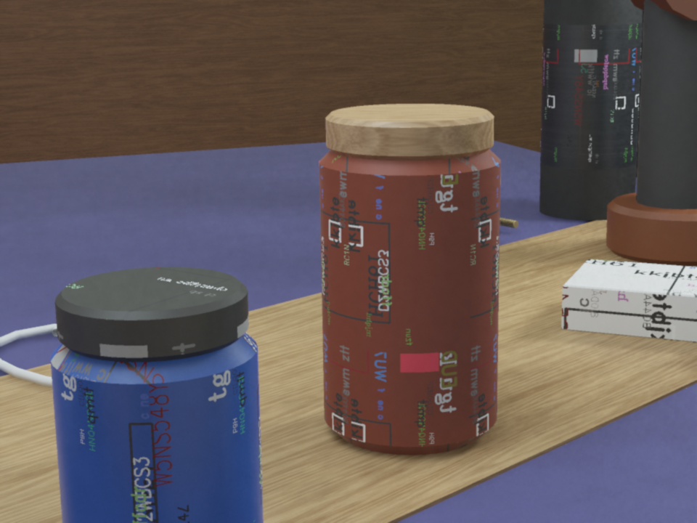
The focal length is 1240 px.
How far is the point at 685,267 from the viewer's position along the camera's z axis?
27.82 inches

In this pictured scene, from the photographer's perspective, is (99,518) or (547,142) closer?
(99,518)

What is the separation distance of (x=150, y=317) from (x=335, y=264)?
16.0cm

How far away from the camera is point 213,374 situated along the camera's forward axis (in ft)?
1.172

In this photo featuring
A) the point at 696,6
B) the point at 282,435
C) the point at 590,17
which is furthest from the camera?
the point at 590,17

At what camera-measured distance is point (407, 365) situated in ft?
1.615

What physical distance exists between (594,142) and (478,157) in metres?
0.487

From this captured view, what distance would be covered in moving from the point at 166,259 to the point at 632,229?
31.9cm

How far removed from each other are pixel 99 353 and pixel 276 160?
962 millimetres

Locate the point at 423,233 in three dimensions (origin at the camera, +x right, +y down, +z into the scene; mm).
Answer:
(29, -11, 480)

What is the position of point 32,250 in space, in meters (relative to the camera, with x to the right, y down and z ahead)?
(-0.229, -0.008, 0.899)

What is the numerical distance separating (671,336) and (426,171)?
24.0 cm

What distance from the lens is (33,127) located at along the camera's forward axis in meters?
4.069

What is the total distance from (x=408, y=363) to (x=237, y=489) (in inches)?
5.38

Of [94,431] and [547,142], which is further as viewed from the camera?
[547,142]

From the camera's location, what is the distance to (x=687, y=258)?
2.668 ft

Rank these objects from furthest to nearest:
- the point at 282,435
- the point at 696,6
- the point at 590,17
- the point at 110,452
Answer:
the point at 590,17 > the point at 696,6 > the point at 282,435 > the point at 110,452

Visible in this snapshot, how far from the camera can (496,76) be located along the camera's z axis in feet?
15.887

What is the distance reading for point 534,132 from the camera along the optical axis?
4.976 m

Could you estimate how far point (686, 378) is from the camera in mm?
596

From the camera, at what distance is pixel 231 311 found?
1.192 feet

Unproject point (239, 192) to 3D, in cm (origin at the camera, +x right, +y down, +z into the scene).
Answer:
(-9.8, -6.3, 112.5)
